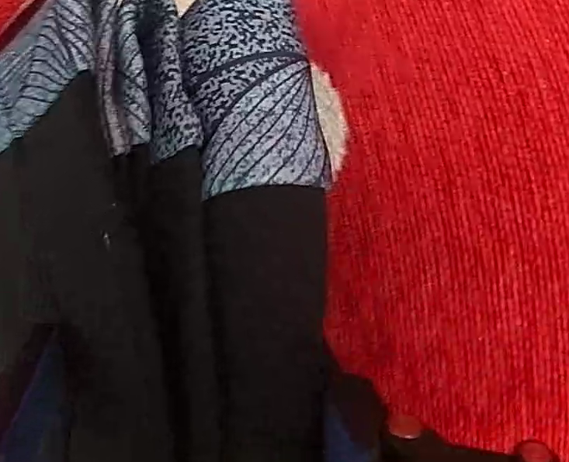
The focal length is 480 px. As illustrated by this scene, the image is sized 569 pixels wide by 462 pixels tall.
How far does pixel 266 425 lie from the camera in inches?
4.10

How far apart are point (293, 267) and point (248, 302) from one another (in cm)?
1.3

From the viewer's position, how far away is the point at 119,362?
10.9 centimetres

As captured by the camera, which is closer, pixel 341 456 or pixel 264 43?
pixel 341 456

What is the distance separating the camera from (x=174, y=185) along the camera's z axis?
0.368 ft

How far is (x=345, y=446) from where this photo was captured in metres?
0.081

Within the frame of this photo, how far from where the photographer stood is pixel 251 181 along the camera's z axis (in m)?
0.110

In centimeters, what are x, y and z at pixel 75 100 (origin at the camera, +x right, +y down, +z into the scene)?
(-5.5, -3.5, 11.6)

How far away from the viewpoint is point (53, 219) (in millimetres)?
121

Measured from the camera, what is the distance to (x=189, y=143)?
11.2cm

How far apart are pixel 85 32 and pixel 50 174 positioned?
0.042m

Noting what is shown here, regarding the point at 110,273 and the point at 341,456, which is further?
the point at 110,273

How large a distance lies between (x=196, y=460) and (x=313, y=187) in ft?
0.235

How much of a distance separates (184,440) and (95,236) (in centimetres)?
5.6

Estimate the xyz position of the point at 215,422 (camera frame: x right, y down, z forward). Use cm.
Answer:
(-1.5, 4.5, 10.6)

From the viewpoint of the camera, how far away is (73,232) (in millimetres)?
117

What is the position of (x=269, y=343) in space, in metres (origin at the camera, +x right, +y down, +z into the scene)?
(-0.003, 0.026, 0.107)

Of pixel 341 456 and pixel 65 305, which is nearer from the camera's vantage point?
pixel 341 456

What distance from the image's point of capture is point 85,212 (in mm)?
115

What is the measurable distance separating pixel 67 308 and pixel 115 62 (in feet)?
0.220
